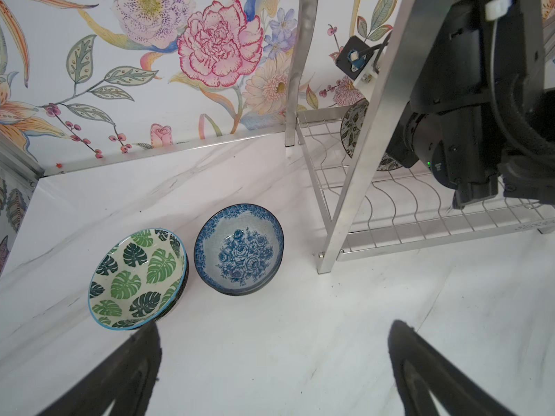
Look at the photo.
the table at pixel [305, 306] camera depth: 33cm
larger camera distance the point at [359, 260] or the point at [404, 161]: the point at [359, 260]
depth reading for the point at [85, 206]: 42cm
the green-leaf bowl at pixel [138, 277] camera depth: 33cm
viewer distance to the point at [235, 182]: 45cm
